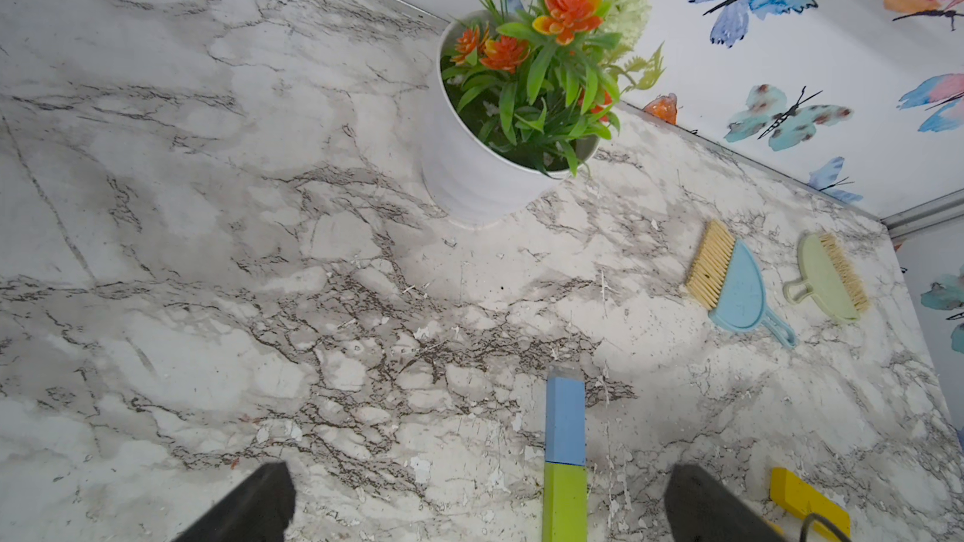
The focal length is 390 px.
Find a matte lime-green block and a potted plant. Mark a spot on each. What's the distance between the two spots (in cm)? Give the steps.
Matte lime-green block: at (567, 477), depth ≈ 30.0 cm
Potted plant: at (536, 67), depth ≈ 19.2 cm
Offset across the image ≈ 24.7 cm
Depth offset = 30.0 - 19.2 = 10.8 cm
Total distance = √(offset across the image² + depth offset²) = √(24.7² + 10.8²) = 27.0 cm
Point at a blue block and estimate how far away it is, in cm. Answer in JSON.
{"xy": [563, 389], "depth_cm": 32.3}
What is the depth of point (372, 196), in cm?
33.4
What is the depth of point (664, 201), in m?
0.468
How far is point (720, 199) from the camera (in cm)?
51.1
